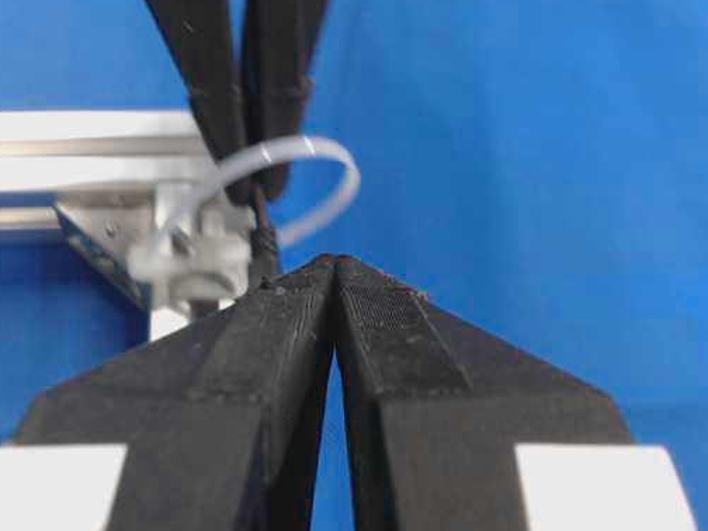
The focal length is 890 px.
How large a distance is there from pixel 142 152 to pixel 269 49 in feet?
0.28

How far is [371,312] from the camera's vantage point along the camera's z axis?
11.2 centimetres

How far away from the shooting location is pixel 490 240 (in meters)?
0.30

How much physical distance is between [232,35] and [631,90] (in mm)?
194

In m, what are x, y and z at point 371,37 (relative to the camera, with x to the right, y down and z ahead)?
(0.007, -0.087, 0.340)

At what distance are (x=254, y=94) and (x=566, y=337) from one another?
129mm

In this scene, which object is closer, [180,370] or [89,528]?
[89,528]

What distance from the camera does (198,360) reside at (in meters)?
0.09

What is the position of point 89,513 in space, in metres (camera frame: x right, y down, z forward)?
(-0.019, 0.017, 0.063)

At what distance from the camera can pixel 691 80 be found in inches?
13.65

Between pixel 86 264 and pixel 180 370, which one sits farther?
pixel 86 264

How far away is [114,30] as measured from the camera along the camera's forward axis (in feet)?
1.08

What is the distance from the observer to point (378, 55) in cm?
33.5

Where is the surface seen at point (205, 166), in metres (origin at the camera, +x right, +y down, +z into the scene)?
(-0.044, -0.029, 0.264)

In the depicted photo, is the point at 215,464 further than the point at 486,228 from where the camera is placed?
No

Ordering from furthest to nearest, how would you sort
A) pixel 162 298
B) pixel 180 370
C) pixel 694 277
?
pixel 694 277 > pixel 162 298 > pixel 180 370

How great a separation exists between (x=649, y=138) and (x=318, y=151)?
0.16 metres

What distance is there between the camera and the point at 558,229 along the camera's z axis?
0.991 ft

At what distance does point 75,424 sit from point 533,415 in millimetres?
37

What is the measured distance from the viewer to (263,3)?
196 millimetres

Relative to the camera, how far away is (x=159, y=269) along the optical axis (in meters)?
0.23

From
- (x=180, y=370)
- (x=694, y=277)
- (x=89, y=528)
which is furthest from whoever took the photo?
(x=694, y=277)

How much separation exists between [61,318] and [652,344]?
182 mm
